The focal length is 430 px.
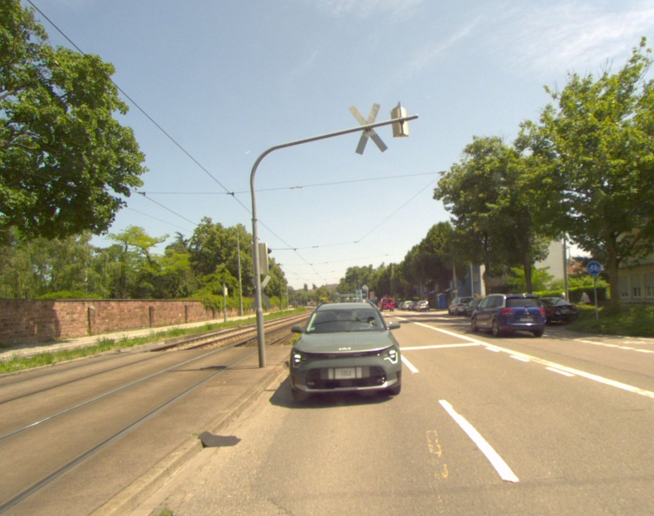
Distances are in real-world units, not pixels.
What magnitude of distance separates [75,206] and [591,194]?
76.4 ft

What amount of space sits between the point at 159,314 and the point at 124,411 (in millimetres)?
28561

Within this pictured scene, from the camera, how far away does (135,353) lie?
17.9m

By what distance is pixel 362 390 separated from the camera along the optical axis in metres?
6.45

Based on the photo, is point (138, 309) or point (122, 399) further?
point (138, 309)

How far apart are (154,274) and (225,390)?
6517 centimetres

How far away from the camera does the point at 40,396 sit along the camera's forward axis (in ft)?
30.3

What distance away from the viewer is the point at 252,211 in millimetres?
10477

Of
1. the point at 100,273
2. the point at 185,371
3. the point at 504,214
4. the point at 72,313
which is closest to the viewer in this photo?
the point at 185,371

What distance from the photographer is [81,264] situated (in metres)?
51.3

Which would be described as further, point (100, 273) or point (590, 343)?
point (100, 273)

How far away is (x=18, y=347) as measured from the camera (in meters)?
20.4

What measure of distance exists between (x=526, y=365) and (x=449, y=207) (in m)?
32.7

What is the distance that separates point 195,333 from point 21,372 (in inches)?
510

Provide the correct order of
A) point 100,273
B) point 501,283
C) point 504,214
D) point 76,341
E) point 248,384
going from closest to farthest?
point 248,384 → point 76,341 → point 504,214 → point 501,283 → point 100,273

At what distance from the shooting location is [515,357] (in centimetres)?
1051

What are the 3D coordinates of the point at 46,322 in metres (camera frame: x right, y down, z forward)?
(-13.01, 3.25, 22.29)

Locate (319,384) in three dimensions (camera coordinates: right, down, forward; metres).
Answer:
(-0.06, 1.88, 6.26)

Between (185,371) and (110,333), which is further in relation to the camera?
(110,333)

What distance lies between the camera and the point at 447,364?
1016cm

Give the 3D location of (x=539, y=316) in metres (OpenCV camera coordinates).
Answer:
(7.17, 1.94, 13.38)

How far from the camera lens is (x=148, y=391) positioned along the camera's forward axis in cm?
903

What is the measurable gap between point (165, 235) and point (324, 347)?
220 feet
